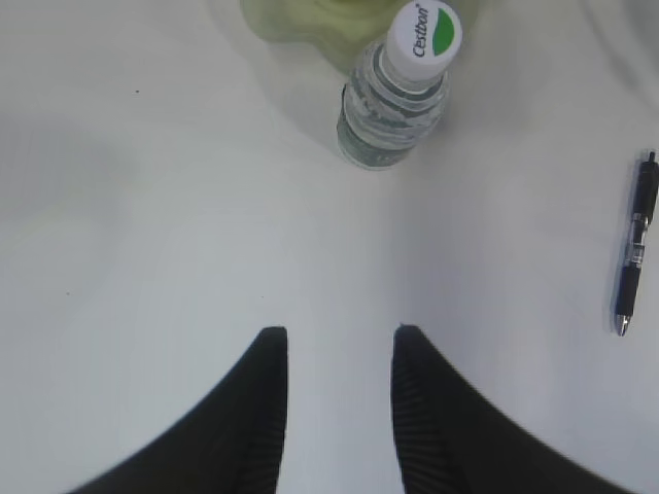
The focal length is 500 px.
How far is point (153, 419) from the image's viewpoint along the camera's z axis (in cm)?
38.2

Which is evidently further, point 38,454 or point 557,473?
point 38,454

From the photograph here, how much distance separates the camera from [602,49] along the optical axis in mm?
412

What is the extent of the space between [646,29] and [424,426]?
45.3 centimetres

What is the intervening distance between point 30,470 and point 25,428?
0.102 ft

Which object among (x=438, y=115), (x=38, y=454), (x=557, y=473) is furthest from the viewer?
(x=38, y=454)

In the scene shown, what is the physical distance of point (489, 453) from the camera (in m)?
0.07

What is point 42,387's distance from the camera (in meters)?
0.38

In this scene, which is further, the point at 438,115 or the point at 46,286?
the point at 46,286

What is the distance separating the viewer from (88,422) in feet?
1.25

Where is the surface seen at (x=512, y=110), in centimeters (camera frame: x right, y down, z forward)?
(14.6, -9.5, 40.6)

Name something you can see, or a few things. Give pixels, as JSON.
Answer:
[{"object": "water bottle", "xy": [395, 98]}]

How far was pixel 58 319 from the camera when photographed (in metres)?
0.38

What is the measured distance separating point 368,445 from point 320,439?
0.04 m

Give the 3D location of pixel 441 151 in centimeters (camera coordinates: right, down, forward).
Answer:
(8.8, -6.2, 40.3)

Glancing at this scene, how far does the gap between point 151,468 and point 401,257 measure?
1.112 ft

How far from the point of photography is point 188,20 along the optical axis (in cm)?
40.2

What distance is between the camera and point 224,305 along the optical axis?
38.9 centimetres
